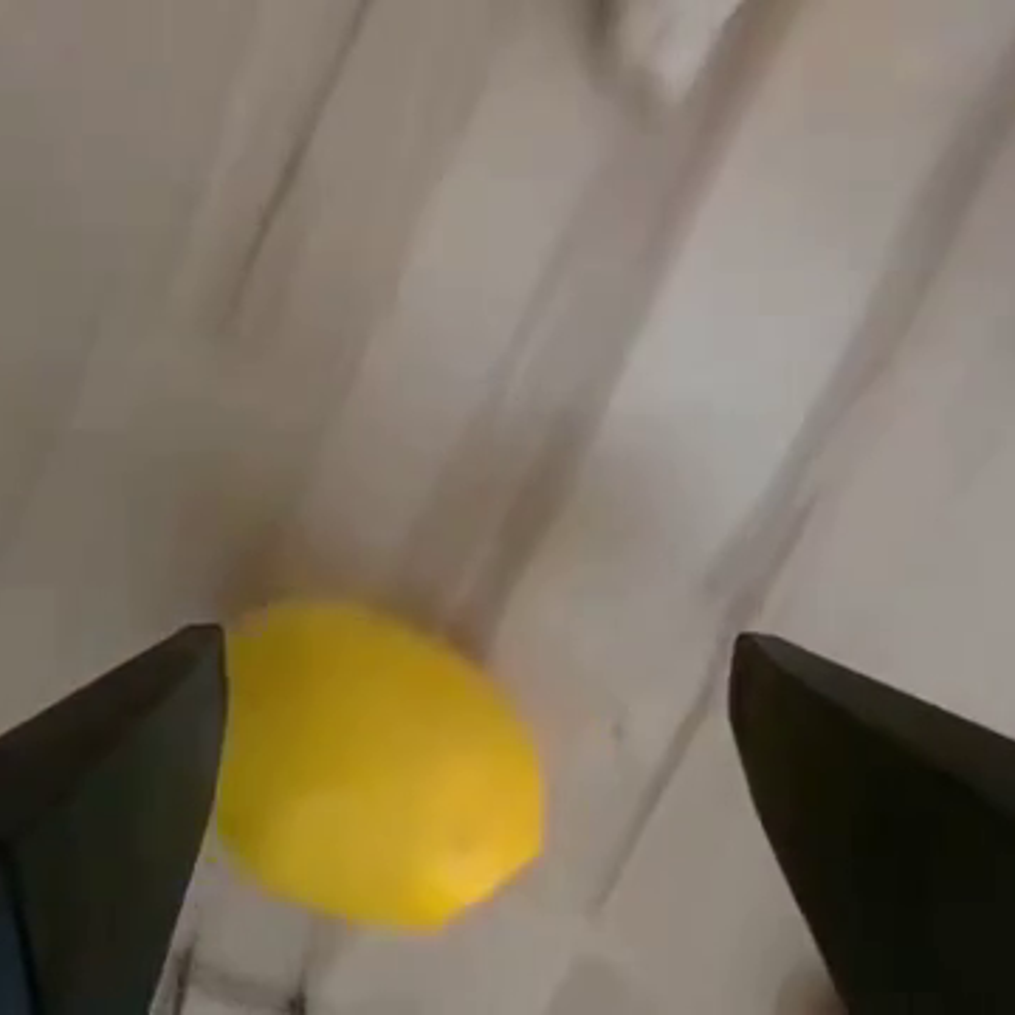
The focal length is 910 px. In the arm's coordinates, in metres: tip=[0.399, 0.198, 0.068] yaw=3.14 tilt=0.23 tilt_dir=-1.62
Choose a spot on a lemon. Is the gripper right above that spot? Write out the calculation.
Lemon: pixel (376, 762)
Where the gripper would land: (457, 562)
Error right in the picture: about -0.015 m
Error up in the picture: about -0.023 m
Picture right, in the arm's axes = (cos(yaw), sin(yaw)) = (cos(3.14), sin(3.14)) = (-1.000, 0.002)
Picture up, in the arm's axes = (-sin(yaw), cos(yaw)) = (-0.002, -1.000)
Move = error right * picture right + error up * picture up = -0.015 * (-1.000, 0.002) + (-0.023) * (-0.002, -1.000) = (0.015, 0.023) m
Goal = tip + move = (0.399, 0.198) + (0.015, 0.023) = (0.414, 0.221) m
Distance to move = sqrt(0.015^2 + 0.023^2) = 0.027 m
Lined up (within 0.02 m)? 0.027 >= 0.02, so no
